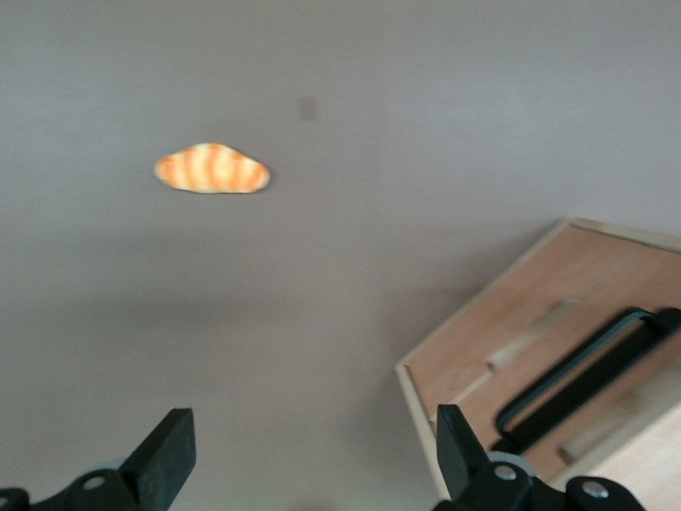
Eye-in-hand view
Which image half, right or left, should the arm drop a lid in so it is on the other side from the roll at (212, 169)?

right

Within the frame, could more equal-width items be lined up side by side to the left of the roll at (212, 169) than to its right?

no

